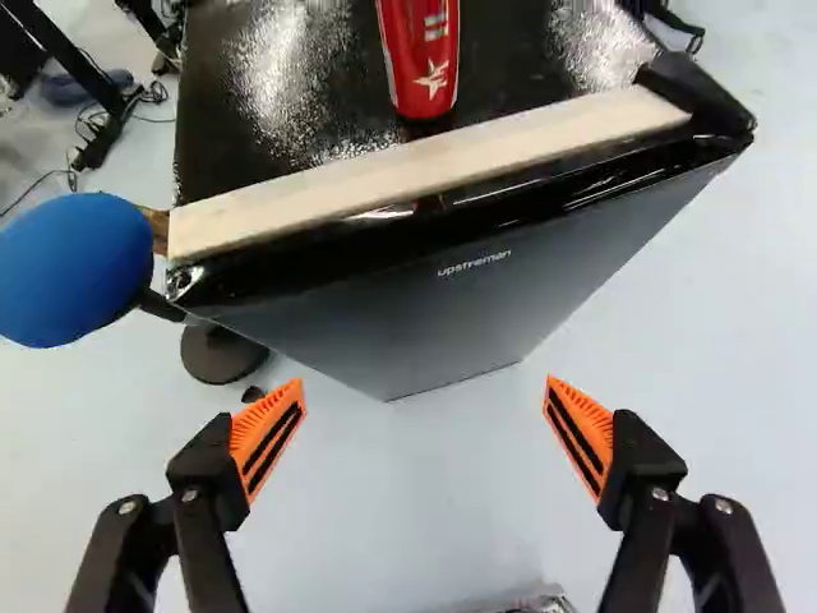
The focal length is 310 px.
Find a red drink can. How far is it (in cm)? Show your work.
Location: (420, 63)
Edges: (386, 60), (457, 60)
Apparent span = 457 - 386 = 71 px
Physical span ≈ 5.3 cm
Distance = focal length · physical span / apparent span = 310 · 5.3 / 71 = 23.1 cm
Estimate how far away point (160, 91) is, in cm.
164.5
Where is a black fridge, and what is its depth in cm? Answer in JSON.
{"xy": [396, 307], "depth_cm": 32.9}
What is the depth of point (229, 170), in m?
0.255
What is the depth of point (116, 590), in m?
0.079
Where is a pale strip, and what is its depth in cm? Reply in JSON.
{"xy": [435, 166], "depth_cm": 24.2}
